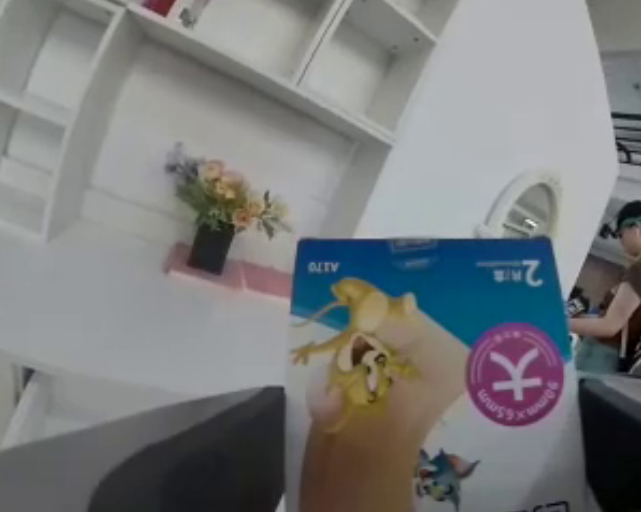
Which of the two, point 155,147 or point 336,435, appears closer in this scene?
point 336,435

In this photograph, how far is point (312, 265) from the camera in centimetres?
10.5

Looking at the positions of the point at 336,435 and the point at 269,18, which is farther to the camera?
the point at 269,18

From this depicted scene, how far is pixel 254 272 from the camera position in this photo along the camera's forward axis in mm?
1009

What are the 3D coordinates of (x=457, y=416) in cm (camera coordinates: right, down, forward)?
(3.5, 4.5, 7.9)

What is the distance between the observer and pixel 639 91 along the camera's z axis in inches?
127.37

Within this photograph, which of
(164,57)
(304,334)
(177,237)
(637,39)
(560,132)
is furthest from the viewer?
(637,39)

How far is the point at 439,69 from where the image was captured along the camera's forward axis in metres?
1.026

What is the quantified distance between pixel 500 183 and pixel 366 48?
0.847m

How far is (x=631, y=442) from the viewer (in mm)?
46

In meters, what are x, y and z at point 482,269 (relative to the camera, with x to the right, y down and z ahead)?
(0.047, 0.005, 0.087)

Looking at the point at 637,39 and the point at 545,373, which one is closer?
the point at 545,373

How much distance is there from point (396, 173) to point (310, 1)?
0.630 m

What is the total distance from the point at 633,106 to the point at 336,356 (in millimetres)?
6553

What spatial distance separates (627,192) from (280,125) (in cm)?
425.9

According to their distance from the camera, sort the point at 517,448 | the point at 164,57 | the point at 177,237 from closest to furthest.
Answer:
the point at 517,448 < the point at 164,57 < the point at 177,237

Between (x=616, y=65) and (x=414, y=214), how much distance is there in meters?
5.693

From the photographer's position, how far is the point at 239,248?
1.044 metres

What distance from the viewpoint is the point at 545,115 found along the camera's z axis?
125.1 centimetres

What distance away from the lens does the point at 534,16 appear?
1041mm

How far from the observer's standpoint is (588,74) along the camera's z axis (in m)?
1.248

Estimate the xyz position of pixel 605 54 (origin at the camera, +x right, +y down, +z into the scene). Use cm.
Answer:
(404.8, -316.3, 308.3)

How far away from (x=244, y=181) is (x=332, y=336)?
2.343 ft
